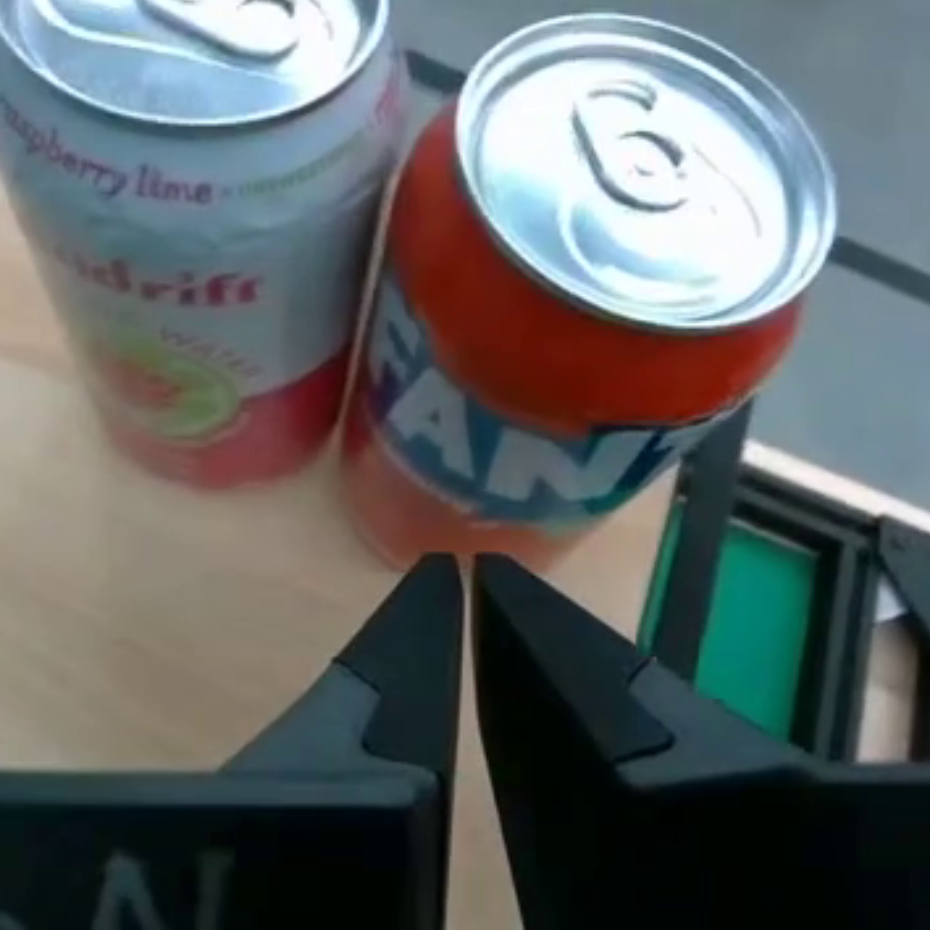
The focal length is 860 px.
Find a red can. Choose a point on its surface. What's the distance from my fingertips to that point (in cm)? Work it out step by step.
Where the fingertips would meet: at (484, 597), depth ≈ 10.9 cm
Red can: at (610, 221), depth ≈ 11.3 cm
Ahead = object depth - fingertip depth = 11.3 - 10.9 = 0.4 cm
Right of the fingertips ≈ 1.7 cm
Down from the fingertips ≈ -4.9 cm
Distance = √(ahead² + right² + down²) = √(0.4² + 1.7² + (-4.9)²) = 5.2 cm
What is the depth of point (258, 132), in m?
0.111
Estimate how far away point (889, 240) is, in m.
1.631
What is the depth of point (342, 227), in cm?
13.1
